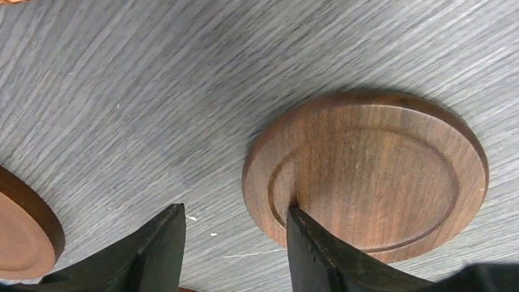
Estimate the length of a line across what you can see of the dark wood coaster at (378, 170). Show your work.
Actual size ≈ 8.6 cm
Edge pixels: (247, 154), (485, 192)
Apparent size = sqrt((485 - 247)^2 + (192 - 154)^2) = 241 px
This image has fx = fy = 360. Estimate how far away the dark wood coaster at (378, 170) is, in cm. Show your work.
Depth = focal length * actual size / apparent size = 360 * 8.6 / 241 = 12.8 cm
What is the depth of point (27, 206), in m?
0.175
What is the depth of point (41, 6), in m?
0.112
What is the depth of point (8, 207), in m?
0.176
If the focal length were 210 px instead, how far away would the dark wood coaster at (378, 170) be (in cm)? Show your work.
Depth = focal length * actual size / apparent size = 210 * 8.6 / 241 = 7.5 cm
